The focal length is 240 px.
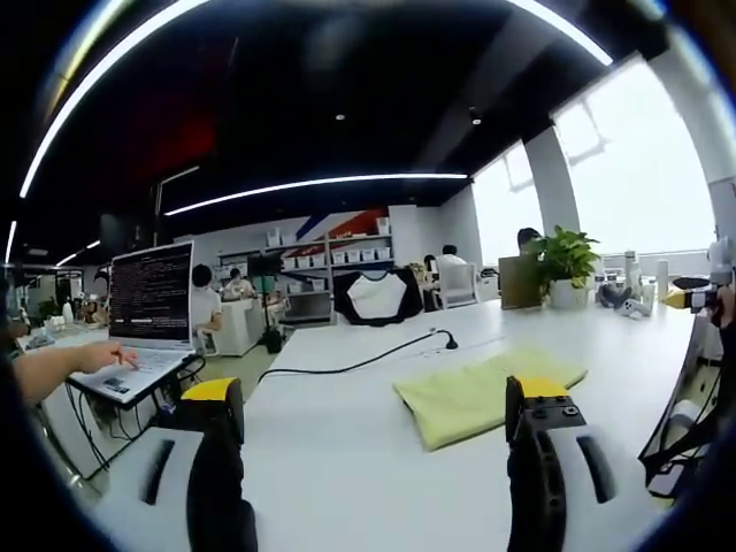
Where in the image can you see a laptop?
(150, 305)

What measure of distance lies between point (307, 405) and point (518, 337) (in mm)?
621

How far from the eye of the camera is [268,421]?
345 millimetres

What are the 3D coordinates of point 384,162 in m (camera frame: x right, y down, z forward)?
(0.141, -1.826, 3.704)

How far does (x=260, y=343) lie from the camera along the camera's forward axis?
3.612 m

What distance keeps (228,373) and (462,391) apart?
9.257 ft

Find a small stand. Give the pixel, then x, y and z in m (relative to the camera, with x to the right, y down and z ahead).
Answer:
[451,342], at (0.221, 0.202, 0.665)

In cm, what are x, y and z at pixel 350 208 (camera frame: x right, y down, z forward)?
(-60.7, -150.7, 549.2)

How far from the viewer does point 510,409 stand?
8.3cm

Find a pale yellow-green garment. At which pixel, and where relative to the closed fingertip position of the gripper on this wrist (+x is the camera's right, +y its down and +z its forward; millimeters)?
[489, 393], offset (208, 169, 240)

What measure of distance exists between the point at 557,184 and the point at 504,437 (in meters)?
3.075

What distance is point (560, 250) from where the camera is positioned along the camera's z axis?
0.825 meters

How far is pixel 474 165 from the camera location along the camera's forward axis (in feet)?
12.631

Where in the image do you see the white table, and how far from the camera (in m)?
[345,460], 0.252 m

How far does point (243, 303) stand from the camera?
131.07 inches

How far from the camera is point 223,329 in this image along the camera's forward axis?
2.835 m

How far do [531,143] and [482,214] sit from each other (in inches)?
73.00

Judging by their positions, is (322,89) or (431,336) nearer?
(431,336)

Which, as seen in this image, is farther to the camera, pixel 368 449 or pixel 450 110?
pixel 450 110

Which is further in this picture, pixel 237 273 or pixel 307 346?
pixel 237 273

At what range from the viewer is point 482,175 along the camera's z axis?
3.907 m
